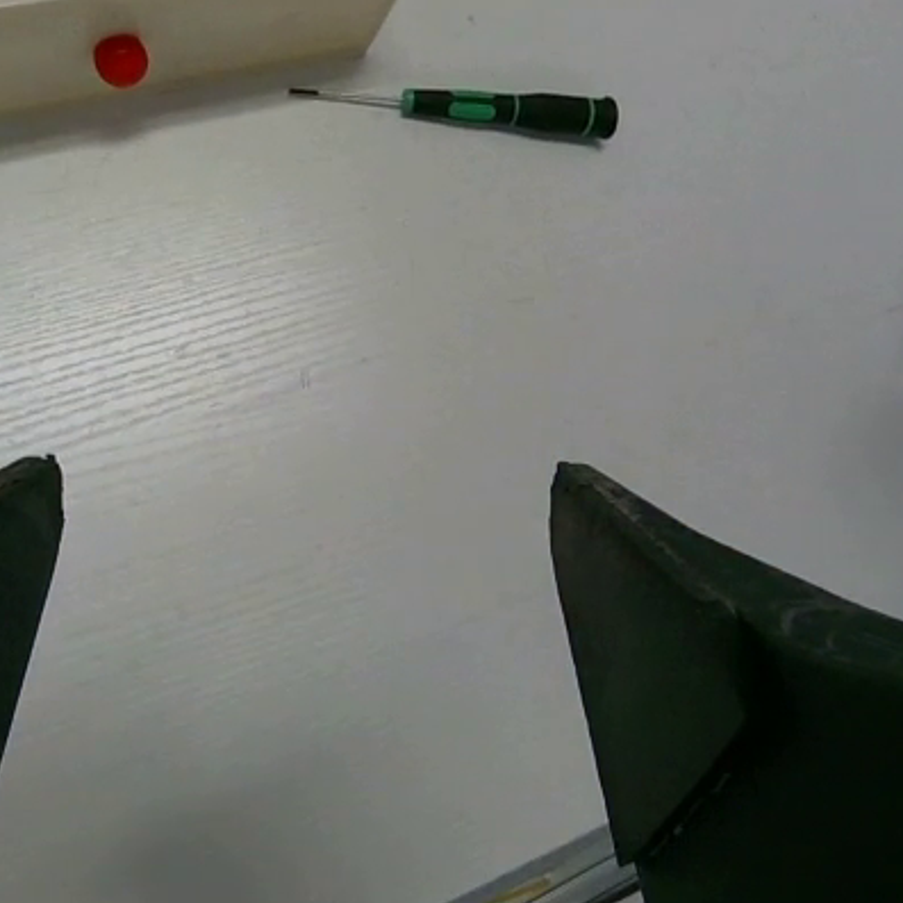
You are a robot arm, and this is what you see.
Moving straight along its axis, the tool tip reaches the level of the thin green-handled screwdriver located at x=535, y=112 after 10.1 inches.
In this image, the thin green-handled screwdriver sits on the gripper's right.
